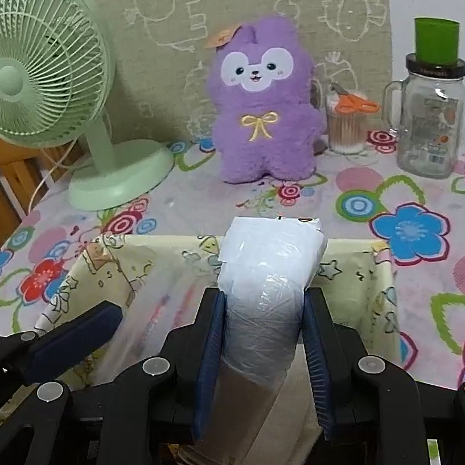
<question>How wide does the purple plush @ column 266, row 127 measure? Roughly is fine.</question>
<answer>118 mm.</answer>
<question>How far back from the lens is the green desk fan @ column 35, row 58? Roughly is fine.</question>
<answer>278 mm.</answer>
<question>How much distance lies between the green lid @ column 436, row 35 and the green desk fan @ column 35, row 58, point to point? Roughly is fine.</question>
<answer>416 mm.</answer>
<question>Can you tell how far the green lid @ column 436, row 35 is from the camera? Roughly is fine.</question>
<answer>302 mm.</answer>
